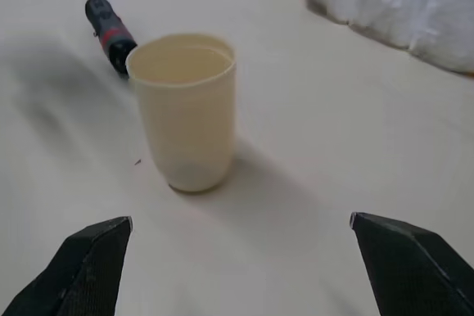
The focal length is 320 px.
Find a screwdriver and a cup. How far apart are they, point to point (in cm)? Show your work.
Screwdriver: at (110, 33), depth ≈ 32.3 cm
Cup: at (183, 106), depth ≈ 17.1 cm
Gap in the image plane ≈ 14.5 cm
Depth gap = 32.3 − 17.1 = 15.2 cm
Straight-line distance = √(gap in the image plane² + depth gap²) = √(14.5² + 15.2²) = 21.0 cm
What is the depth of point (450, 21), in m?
0.288
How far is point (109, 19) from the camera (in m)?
0.343
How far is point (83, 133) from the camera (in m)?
0.269
